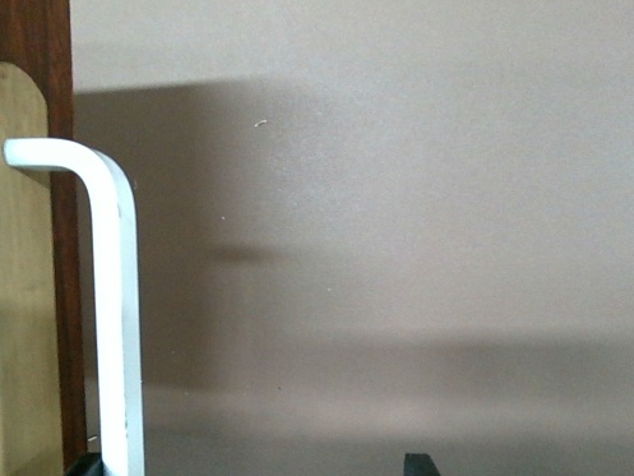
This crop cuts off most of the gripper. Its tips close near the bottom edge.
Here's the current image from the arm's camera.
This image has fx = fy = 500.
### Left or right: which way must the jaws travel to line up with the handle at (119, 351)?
Left.

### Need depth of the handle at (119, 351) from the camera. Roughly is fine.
133 mm.

